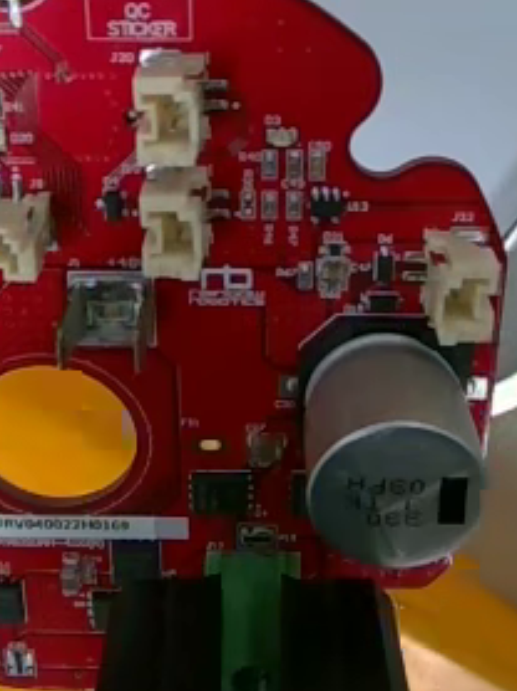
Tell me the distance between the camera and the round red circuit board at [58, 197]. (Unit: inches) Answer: 3.8 inches.
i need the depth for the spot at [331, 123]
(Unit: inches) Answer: 3.6 inches.
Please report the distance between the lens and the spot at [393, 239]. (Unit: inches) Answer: 3.9 inches.
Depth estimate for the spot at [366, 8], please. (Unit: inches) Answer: 8.5 inches.
